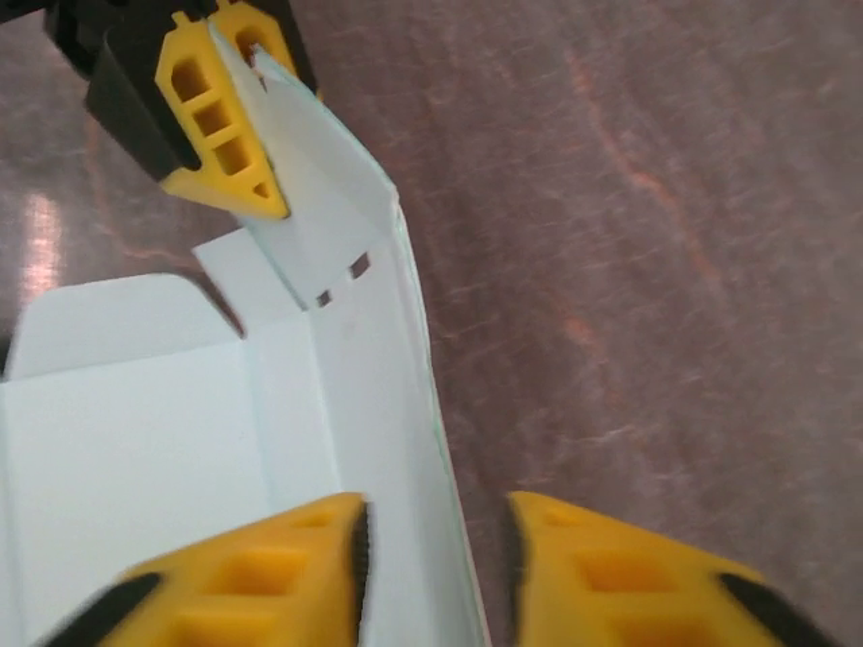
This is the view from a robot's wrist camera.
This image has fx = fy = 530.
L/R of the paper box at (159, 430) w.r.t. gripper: left
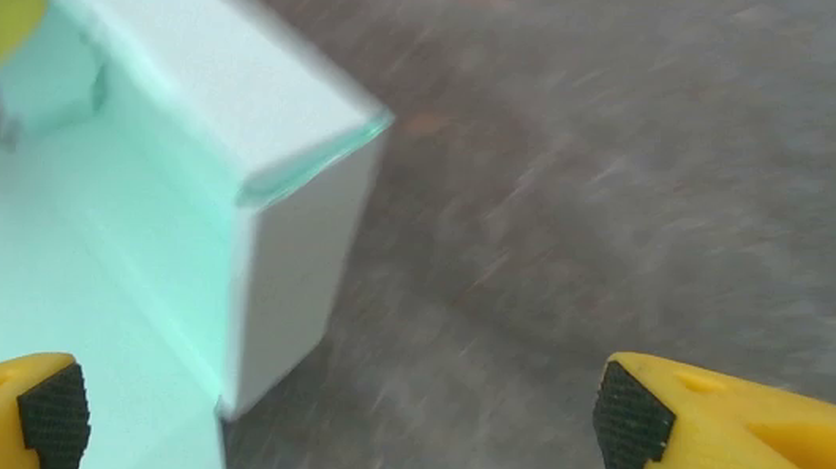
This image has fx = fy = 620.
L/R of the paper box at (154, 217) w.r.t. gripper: left
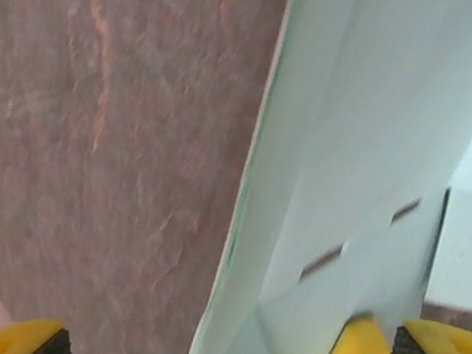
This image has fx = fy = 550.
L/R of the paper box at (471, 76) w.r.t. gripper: right
